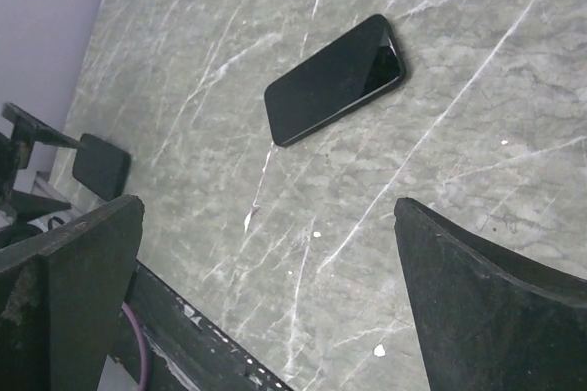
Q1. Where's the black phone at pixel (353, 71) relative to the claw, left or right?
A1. Right

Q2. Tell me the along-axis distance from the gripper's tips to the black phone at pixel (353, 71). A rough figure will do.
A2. 217 millimeters

